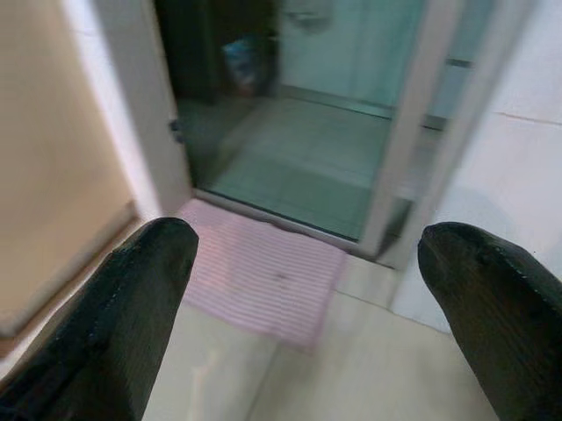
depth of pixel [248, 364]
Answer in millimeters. Roughly 825 millimeters.
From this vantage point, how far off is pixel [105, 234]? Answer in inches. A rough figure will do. Around 40 inches.
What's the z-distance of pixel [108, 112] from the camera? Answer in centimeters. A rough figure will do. 86 centimeters from the camera.
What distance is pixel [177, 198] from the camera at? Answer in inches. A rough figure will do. Looks like 44 inches.
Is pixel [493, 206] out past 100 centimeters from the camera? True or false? False
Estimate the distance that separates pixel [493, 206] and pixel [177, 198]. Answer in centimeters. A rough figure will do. Estimated: 87 centimeters.
